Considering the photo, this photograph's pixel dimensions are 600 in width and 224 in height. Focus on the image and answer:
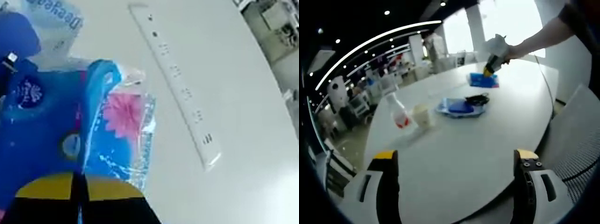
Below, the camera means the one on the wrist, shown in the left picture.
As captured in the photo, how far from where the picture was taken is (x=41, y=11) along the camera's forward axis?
0.250m

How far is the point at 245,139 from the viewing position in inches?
19.85

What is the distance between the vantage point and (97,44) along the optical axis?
0.314 meters

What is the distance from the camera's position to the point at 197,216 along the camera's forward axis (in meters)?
0.339

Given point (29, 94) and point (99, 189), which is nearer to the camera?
point (99, 189)

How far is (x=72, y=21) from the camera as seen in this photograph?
0.266 m

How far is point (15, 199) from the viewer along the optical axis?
8.1 cm

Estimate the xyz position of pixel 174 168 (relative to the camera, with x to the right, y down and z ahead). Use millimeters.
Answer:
(36, 78, 335)

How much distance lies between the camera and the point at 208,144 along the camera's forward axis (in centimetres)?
40.6

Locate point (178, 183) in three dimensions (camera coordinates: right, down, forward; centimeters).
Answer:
(4.4, 10.0, 33.2)

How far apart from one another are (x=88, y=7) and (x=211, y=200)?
1.151 ft

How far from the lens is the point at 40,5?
0.249 meters

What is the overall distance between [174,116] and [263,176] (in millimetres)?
314

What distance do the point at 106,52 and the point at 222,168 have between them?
278 millimetres

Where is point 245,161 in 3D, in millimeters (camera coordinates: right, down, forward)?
(203, 107, 477)

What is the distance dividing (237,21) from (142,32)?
20.08 inches

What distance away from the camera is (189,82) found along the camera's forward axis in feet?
1.396

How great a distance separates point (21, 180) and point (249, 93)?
58.4cm

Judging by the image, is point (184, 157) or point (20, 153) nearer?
point (20, 153)

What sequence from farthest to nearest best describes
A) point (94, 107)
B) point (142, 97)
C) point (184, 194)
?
1. point (184, 194)
2. point (142, 97)
3. point (94, 107)

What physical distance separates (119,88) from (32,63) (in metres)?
0.056

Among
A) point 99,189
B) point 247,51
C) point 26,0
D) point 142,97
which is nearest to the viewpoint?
point 99,189

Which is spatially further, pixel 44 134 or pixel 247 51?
pixel 247 51
